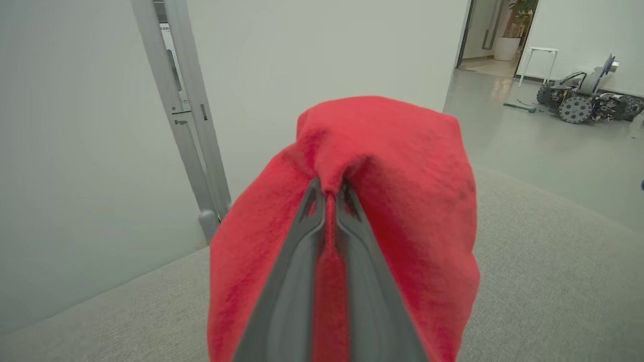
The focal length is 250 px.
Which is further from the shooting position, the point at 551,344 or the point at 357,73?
the point at 357,73

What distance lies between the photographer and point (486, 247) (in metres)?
0.355

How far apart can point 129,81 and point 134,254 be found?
39.6cm

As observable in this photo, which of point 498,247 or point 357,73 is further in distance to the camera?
point 357,73

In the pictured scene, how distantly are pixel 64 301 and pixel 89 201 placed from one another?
0.847ft

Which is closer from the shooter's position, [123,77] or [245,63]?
[123,77]

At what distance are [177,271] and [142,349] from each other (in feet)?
0.334

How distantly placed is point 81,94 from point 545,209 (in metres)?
0.860

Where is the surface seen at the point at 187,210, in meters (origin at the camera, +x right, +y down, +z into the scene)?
(-0.332, 0.094, 0.606)

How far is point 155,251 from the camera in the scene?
1.967 ft

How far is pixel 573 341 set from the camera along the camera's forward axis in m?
0.244

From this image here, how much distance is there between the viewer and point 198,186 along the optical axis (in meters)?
0.597

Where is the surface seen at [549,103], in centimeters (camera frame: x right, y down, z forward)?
(226.3, -69.0, 235.4)

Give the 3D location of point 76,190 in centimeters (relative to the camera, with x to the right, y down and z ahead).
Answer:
(-47.4, 3.4, 45.6)

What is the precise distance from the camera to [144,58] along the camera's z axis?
0.436m

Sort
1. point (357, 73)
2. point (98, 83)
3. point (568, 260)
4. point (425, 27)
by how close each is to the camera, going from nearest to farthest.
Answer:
point (568, 260) → point (98, 83) → point (357, 73) → point (425, 27)

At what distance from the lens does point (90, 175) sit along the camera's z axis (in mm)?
460

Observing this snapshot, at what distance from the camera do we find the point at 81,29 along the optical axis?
373 mm

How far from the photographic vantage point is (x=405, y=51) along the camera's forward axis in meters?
0.800

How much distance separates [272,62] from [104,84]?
0.324 m

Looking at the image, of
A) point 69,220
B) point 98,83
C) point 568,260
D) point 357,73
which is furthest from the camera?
point 357,73

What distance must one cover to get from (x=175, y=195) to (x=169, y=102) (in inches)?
8.44

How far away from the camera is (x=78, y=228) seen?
1.579ft
